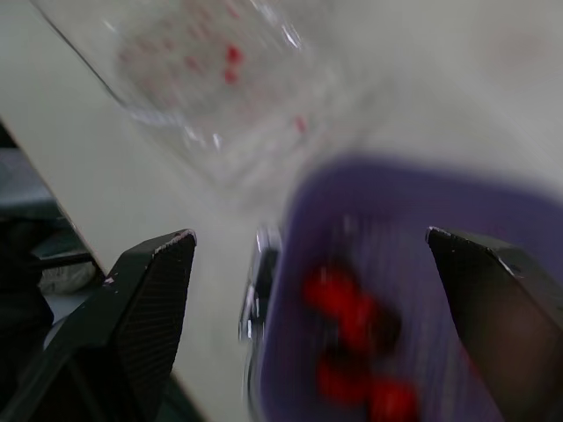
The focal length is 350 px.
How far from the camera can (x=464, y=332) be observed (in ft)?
0.269

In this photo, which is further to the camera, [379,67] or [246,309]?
[379,67]

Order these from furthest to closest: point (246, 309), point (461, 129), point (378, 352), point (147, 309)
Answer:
point (461, 129)
point (378, 352)
point (246, 309)
point (147, 309)

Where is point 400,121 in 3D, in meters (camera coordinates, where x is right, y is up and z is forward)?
(0.082, 0.062, 0.237)

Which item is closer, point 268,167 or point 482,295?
point 482,295

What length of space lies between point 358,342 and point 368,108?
0.155m

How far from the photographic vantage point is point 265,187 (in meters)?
0.235

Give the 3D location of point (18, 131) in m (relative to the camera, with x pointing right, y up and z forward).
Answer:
(-0.195, 0.059, 0.255)

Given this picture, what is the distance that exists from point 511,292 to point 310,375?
0.436 ft

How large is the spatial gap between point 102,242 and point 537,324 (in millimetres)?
242

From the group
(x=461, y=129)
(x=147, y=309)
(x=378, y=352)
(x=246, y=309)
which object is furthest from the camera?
(x=461, y=129)

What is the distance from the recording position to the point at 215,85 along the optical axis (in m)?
0.252

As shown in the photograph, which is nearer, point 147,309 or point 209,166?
point 147,309

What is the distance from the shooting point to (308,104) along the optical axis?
0.243 m

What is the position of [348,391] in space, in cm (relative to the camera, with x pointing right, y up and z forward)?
(3.4, -9.2, 17.5)

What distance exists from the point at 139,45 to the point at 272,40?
3.98 inches

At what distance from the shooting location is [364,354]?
0.594 feet

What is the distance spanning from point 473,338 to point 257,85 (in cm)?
21.8

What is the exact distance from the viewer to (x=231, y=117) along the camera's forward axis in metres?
0.246

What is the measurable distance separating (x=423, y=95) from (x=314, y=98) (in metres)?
0.076

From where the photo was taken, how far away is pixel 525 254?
2.91 inches

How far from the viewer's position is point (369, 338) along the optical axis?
179 mm

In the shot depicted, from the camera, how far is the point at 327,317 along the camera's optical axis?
18.4cm
